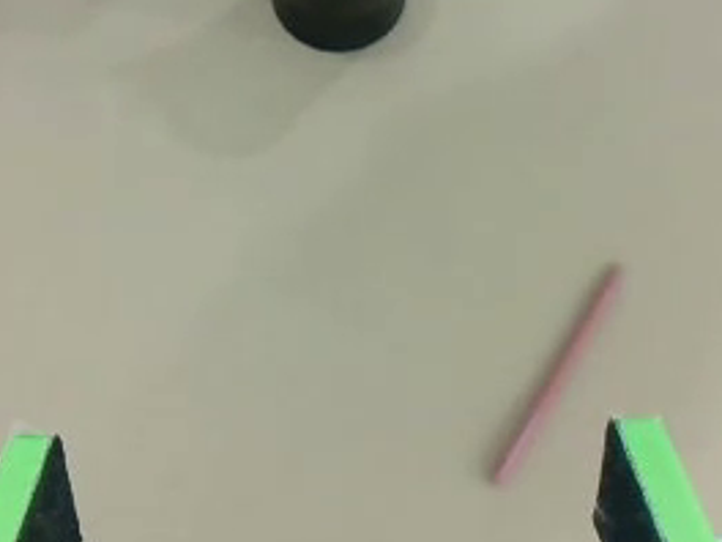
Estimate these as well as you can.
How far off is the spot at pixel (646, 247) from the table at (129, 258)? In m, please. A rough figure will do.
0.30m.
what is distance of the table at (129, 258) to the camera
In m, please. A rough figure will do.
0.56m.
Depth estimate for the spot at pixel (531, 335), please. In m, please. A rough figure will do.
0.55m.
Let me check the distance from the spot at pixel (531, 335) to the spot at pixel (261, 288). In m, please. A rough figure will do.
0.15m.
Tell me how far into the scene the spot at pixel (641, 283) sits, measured from the camera. In m, please. A rough figure will do.
0.56m.
What's the length of the vector from the spot at pixel (641, 283) to the spot at pixel (214, 80)? In m, please. A rough figure will do.
0.28m.
What's the camera's distance to the spot at pixel (646, 247)? In m, please. A rough figure will do.
0.56m.
In this picture, how far from the camera is the spot at pixel (214, 80)? In m, please. A rough figure will do.
0.58m.
